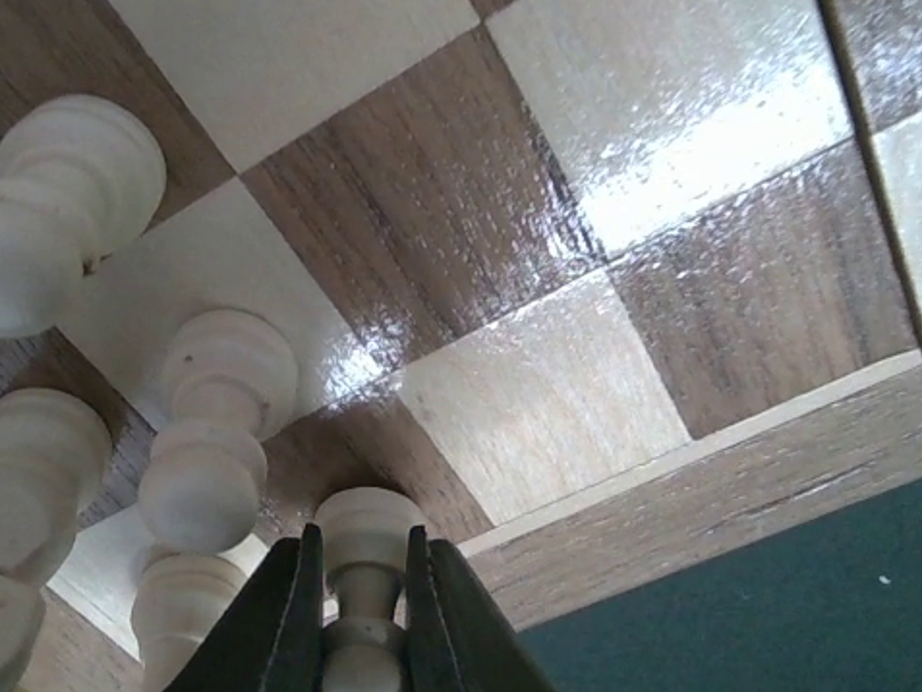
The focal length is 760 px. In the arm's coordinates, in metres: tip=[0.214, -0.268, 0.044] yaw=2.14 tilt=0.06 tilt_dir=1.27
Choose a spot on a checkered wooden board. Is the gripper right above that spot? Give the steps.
Checkered wooden board: pixel (528, 126)
Where the gripper would land: (367, 576)
Gap right in the image ≈ 0.017 m
Gap up in the image ≈ 0.054 m
Image right, in the arm's axes = (cos(yaw), sin(yaw)) = (cos(2.14), sin(2.14)) = (-0.539, 0.842)
Image up, in the arm's axes = (-sin(yaw), cos(yaw)) = (-0.842, -0.539)
Move = gap right * image right + gap up * image up = 0.017 * (-0.539, 0.842) + 0.054 * (-0.842, -0.539) = (-0.055, -0.015) m
Goal = tip + move = (0.214, -0.268) + (-0.055, -0.015) = (0.159, -0.283) m
Distance to move = sqrt((-0.055)^2 + (-0.015)^2) = 0.057 m
Lined up (within 0.02 m)? 0.057 >= 0.02, so no
